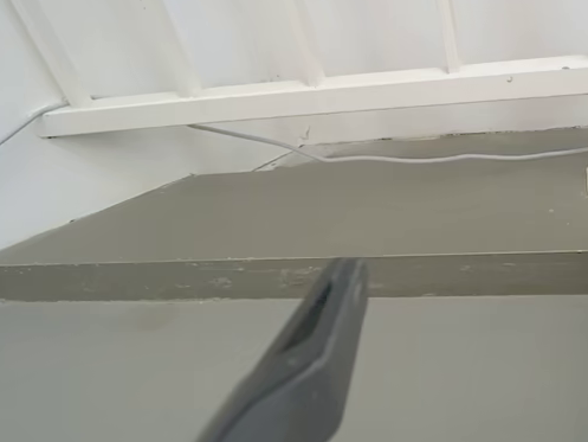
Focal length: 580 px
depth from camera for the spot at pixel column 383, row 315
I need it in inches.

30.4

how far the spot at pixel column 30, row 322 from the spot at pixel column 499, row 357
I need it in inches.

29.0

Which one is deeper in the image, the spot at pixel column 499, row 420 or the spot at pixel column 30, row 322?

spot at pixel column 30, row 322

Is the spot at pixel column 499, row 357 less than 10 in from the camera? Return a boolean.

false

